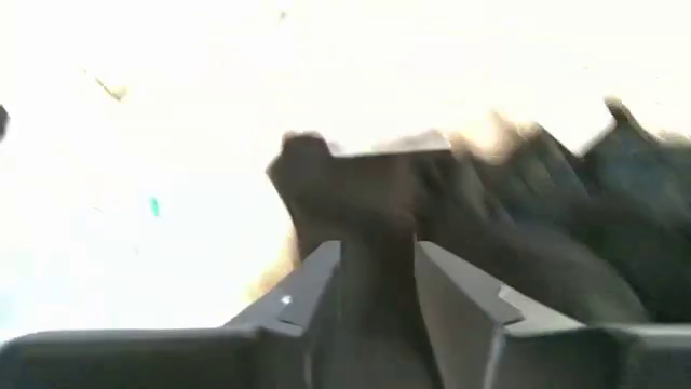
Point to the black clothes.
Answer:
[561,205]

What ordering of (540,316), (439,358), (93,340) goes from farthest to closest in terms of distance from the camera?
(439,358) > (540,316) > (93,340)

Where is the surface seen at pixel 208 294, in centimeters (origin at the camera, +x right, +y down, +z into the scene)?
(-13.1, 9.1, 32.4)

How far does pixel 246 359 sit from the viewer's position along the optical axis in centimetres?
3.7

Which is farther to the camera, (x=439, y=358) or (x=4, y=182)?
(x=4, y=182)

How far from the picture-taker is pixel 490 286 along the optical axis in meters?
0.074

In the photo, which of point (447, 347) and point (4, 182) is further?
point (4, 182)

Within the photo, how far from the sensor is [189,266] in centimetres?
33.2

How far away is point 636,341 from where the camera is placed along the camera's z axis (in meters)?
0.036

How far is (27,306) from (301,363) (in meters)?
0.454

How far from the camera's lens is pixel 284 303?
6.7cm

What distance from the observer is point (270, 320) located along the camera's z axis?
0.200 ft

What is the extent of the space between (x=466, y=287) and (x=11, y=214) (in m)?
0.516

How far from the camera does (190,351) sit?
0.119 feet

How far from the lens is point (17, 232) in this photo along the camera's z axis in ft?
1.266

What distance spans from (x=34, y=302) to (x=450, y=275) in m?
0.456

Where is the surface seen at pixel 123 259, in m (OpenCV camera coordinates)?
(-0.226, 0.064, 0.348)

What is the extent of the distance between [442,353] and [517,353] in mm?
34
